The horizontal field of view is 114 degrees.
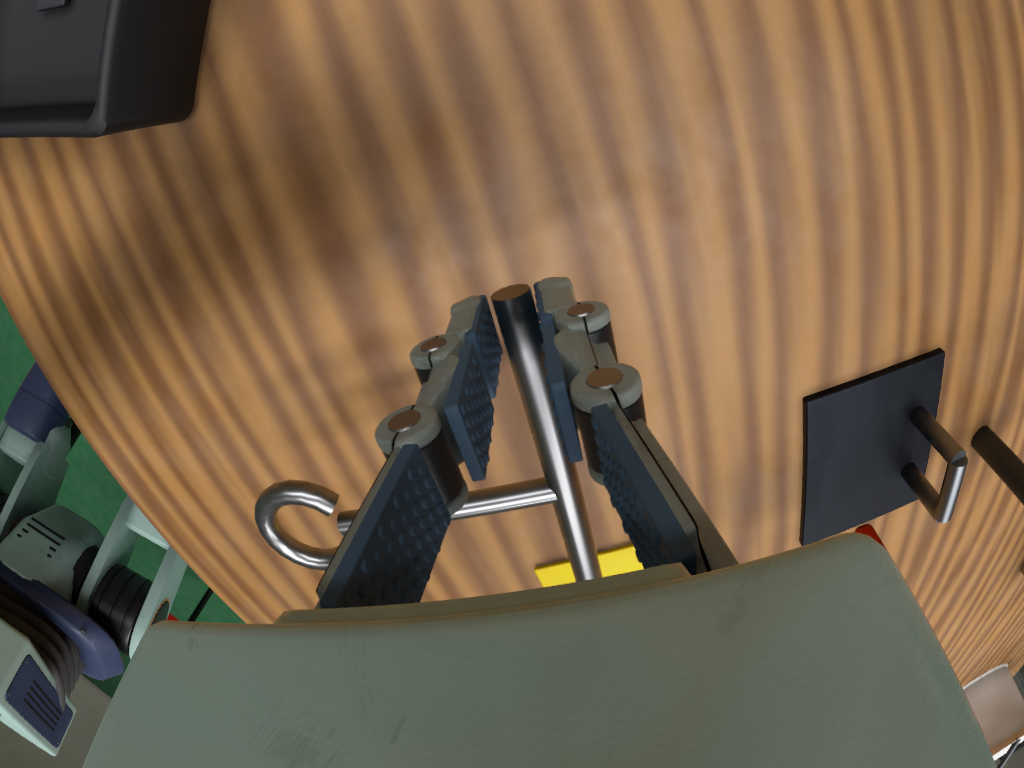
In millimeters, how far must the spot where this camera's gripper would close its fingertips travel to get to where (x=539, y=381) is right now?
20

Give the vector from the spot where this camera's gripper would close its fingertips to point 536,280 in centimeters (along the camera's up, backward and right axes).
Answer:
(4.3, -10.8, 1.2)

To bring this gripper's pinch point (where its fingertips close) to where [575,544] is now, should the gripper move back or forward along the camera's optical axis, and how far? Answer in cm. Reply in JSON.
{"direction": "forward", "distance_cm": 5.5}

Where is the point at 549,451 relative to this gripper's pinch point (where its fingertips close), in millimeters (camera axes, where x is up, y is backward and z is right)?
(-40, -28, 13)

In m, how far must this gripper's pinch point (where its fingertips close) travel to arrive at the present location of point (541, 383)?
0.02

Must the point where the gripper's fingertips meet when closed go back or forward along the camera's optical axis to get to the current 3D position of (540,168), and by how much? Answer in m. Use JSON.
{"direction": "forward", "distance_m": 0.076}

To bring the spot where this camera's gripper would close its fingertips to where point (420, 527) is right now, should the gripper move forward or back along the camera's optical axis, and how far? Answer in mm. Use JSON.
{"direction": "back", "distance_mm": 64}

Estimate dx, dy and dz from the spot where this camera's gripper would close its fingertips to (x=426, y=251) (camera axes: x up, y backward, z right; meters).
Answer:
(0.058, -0.100, -0.048)

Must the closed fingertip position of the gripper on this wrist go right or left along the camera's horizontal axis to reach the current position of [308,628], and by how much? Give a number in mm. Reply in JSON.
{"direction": "left", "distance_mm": 25}

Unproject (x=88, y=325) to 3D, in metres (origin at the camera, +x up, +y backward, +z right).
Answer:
(0.044, -0.291, -0.317)

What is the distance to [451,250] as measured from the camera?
0.884 ft

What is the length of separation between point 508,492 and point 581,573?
0.06 m

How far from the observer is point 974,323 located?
27.8 centimetres

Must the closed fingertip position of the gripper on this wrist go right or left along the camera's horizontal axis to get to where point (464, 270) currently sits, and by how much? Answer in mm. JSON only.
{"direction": "left", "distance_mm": 28}

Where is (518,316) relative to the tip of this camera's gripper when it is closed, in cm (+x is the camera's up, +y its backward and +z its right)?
(0.8, 0.0, 0.0)

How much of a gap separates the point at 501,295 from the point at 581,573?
14.3 cm

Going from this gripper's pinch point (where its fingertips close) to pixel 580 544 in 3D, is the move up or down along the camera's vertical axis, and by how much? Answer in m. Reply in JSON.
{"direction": "down", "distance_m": 0.087}

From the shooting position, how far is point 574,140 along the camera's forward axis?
0.782 ft

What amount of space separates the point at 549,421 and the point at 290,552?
154 millimetres

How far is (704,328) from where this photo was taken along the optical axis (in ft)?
0.95
